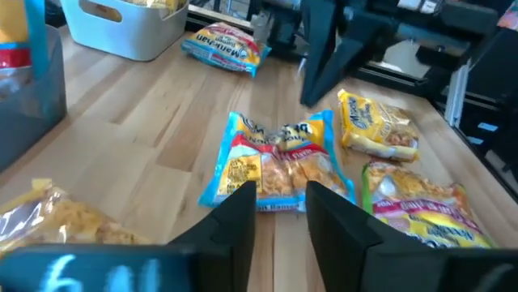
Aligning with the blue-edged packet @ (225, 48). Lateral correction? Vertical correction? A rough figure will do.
Move 7 cm to the left and 6 cm up to align with the blue-edged packet @ (225, 48).
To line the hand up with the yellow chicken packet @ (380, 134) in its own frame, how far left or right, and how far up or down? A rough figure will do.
In the gripper's own frame, pointing the fingers straight at the yellow chicken packet @ (380, 134) calls for a shift of 16 cm to the right and 5 cm down.
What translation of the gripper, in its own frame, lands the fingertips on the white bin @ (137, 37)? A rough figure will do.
That's 19 cm to the left, 8 cm up and 31 cm forward.
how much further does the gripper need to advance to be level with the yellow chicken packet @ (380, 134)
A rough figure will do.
25 cm forward.
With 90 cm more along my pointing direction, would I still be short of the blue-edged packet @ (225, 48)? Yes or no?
No.
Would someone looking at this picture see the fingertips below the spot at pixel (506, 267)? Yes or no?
No.
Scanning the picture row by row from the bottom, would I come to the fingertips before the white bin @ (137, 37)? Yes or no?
Yes.
